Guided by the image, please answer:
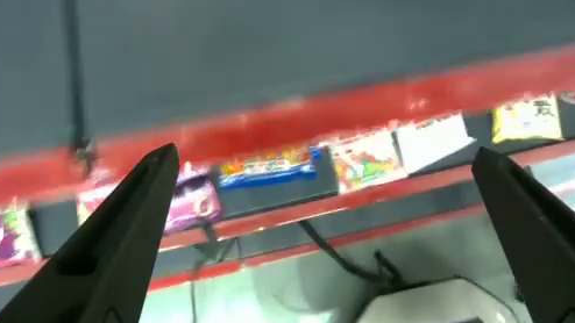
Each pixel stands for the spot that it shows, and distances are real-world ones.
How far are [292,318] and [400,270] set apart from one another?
0.344 m

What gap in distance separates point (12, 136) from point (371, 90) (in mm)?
242

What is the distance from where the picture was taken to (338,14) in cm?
27.9

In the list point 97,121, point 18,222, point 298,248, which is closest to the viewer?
point 97,121

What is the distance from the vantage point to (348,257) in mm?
1080

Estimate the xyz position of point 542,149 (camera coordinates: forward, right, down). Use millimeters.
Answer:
(671, 467, -22)

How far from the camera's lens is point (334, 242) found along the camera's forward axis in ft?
3.339

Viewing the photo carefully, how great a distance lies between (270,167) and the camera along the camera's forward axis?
0.626 m

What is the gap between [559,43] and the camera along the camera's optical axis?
26.8 cm

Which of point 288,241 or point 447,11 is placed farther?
point 288,241

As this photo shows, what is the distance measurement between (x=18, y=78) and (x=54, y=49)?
31 millimetres

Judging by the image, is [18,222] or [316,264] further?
[316,264]

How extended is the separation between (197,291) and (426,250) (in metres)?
0.675

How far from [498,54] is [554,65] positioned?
0.049 m

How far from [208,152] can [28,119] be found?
0.120 metres

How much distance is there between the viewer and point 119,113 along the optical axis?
0.839 feet

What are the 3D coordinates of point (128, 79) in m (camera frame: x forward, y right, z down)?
(0.265, -0.109, -0.056)

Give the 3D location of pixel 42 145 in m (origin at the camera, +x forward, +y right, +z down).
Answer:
(0.251, -0.160, -0.010)

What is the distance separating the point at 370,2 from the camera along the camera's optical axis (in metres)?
0.281

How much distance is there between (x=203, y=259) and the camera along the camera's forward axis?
97.2 centimetres

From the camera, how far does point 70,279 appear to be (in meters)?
0.076

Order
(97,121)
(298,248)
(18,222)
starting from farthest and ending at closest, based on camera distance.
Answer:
(298,248)
(18,222)
(97,121)
